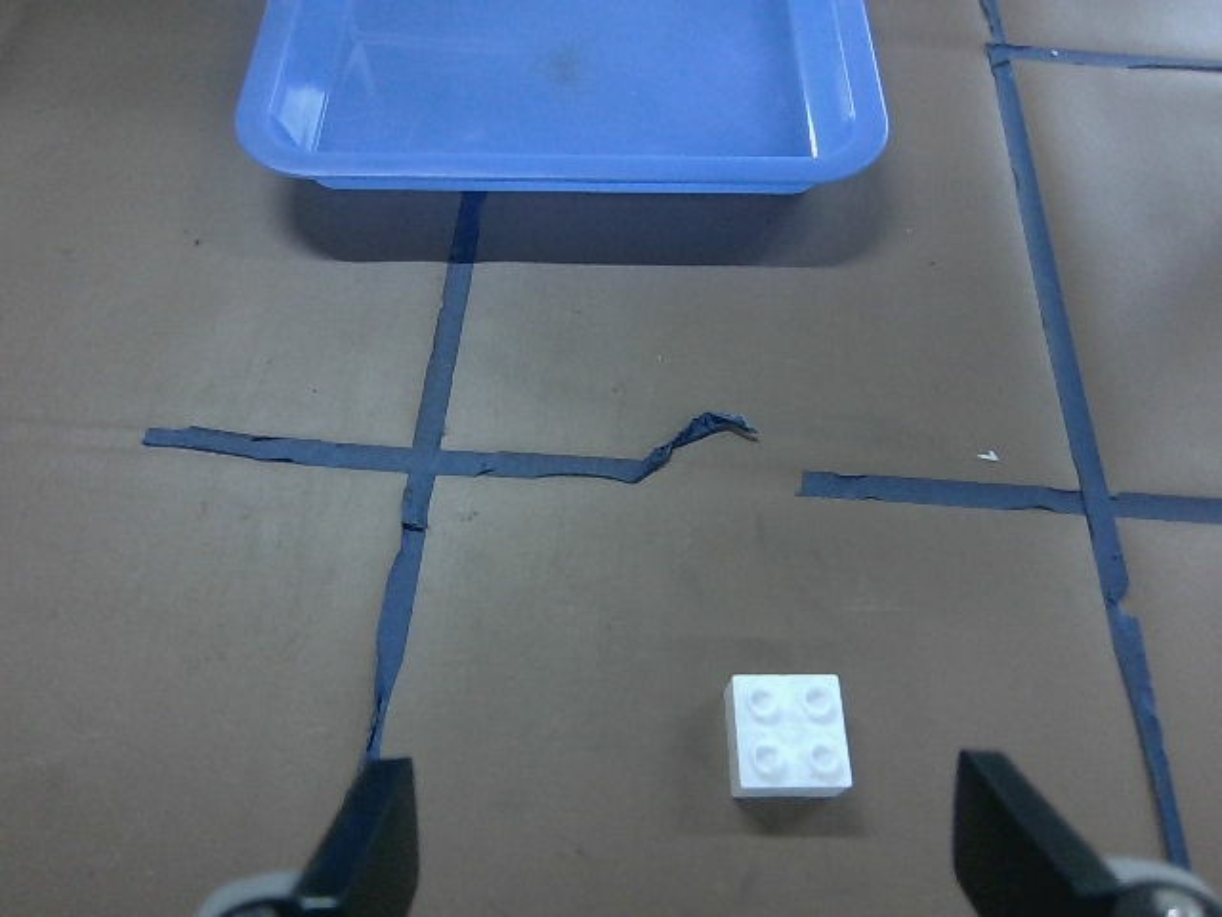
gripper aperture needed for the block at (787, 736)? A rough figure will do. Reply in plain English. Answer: The true width of the block at (787, 736) is 33 mm.
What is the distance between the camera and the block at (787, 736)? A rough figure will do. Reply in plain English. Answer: The camera sees the block at (787, 736) at a depth of 250 mm.
